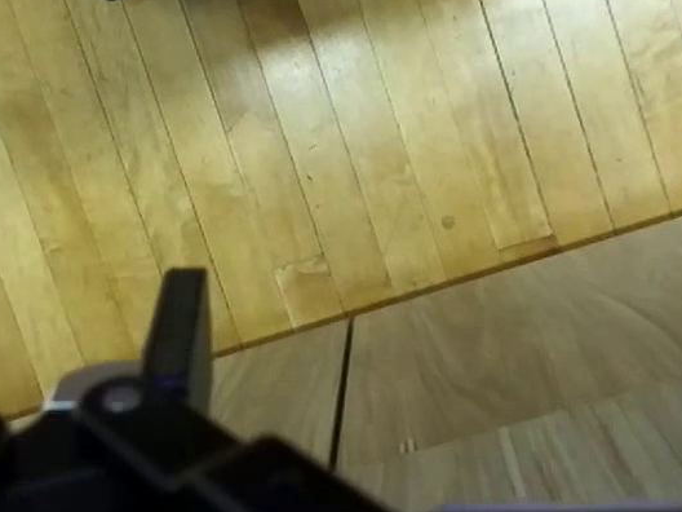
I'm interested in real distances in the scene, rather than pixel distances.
Straight-line distance, the spot at (633, 397) to the spot at (328, 317): 50.2 cm.
From the viewpoint of this photo, the spot at (633, 397) is 53.8 cm away.
Seen from the camera, the spot at (380, 3) lies at a depth of 94.0 cm.
The depth at the spot at (39, 288) is 101.4 cm.
For the spot at (597, 288) versus the spot at (328, 317), closer to the camera is the spot at (597, 288).
The distance between the lens and the spot at (552, 268) is 85.2 cm.
The camera sees the spot at (330, 67) at a depth of 95.5 cm.
